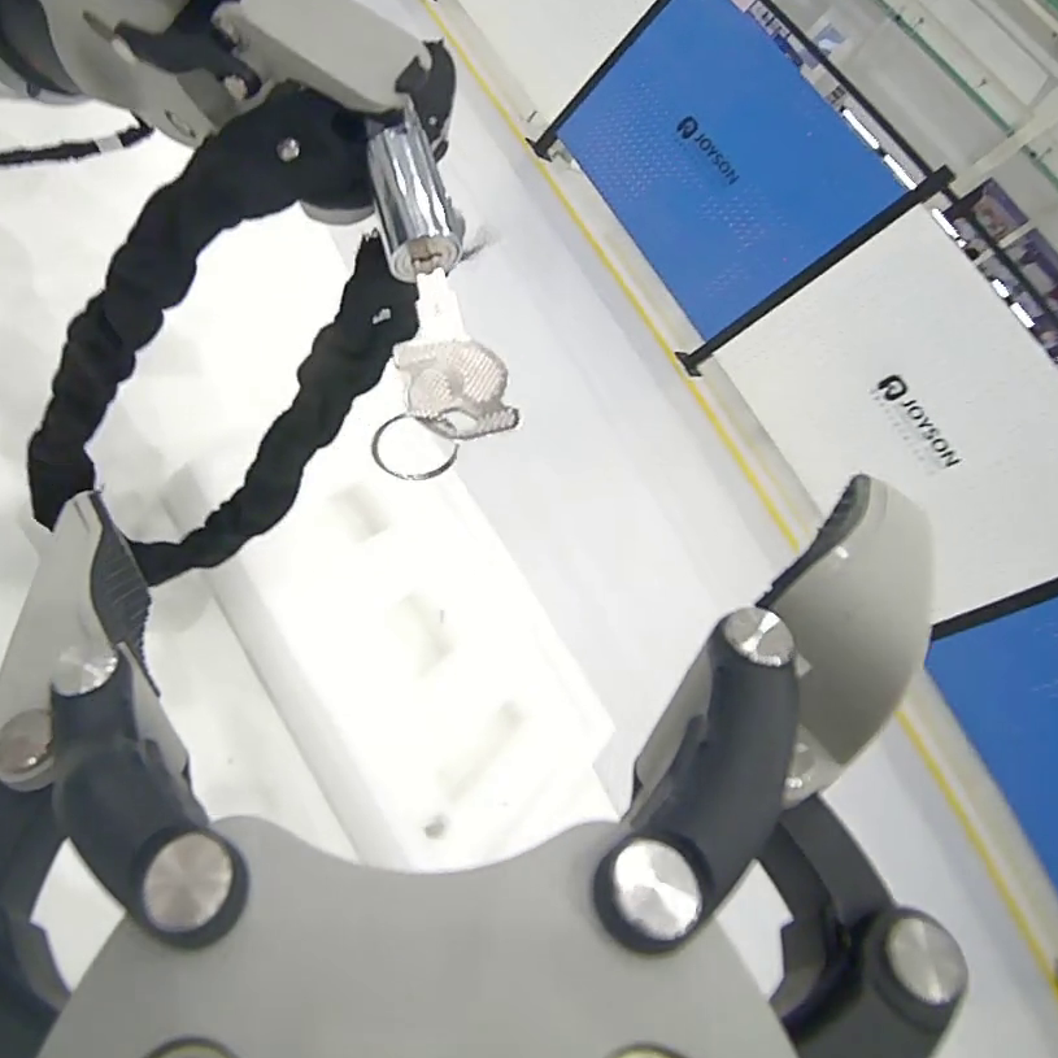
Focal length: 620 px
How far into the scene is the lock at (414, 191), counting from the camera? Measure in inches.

6.1

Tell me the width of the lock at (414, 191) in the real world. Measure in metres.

0.018

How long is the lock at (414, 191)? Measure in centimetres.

4.1

